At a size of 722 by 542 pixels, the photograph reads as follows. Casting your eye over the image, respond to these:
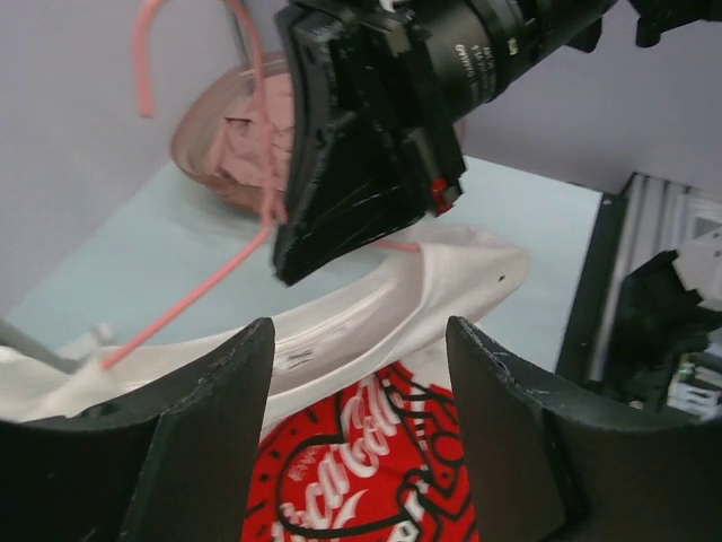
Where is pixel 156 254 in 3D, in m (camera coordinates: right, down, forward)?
(-0.313, -0.030, 0.659)

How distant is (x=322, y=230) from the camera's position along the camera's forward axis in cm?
21.6

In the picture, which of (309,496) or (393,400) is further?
(393,400)

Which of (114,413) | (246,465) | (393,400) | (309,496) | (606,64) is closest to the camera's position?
(114,413)

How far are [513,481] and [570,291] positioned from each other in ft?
1.82

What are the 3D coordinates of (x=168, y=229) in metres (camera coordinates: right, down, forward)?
(-0.307, -0.070, 0.687)

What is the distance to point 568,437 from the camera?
0.06 m

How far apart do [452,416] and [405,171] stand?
0.33 meters

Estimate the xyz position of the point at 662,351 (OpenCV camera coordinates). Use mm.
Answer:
(317, 82, 464)

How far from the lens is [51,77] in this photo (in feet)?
1.85

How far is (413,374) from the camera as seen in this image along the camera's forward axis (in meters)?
0.50

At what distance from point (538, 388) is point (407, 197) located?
140 mm

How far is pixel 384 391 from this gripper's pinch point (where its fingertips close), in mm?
347

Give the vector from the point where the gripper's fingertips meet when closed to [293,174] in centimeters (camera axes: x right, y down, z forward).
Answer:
(-3.2, -6.5, 5.9)

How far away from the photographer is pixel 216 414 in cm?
9.1

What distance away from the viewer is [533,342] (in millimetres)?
544

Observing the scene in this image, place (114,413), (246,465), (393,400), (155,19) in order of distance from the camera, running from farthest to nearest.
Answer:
(155,19) > (393,400) > (246,465) > (114,413)

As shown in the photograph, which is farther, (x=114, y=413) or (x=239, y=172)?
(x=239, y=172)

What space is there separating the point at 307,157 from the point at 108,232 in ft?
2.03

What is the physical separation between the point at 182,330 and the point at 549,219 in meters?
0.55

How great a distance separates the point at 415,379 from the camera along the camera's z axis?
1.610ft

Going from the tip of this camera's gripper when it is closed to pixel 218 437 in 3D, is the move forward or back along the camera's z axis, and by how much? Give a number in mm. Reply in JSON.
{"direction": "back", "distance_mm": 57}

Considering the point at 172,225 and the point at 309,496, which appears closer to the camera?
the point at 309,496

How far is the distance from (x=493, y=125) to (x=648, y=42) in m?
0.59

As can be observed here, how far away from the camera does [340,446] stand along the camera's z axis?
1.456ft

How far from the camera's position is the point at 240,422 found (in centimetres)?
10.9

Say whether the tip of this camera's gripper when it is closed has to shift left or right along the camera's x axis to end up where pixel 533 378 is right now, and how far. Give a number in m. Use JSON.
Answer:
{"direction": "right", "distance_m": 0.037}
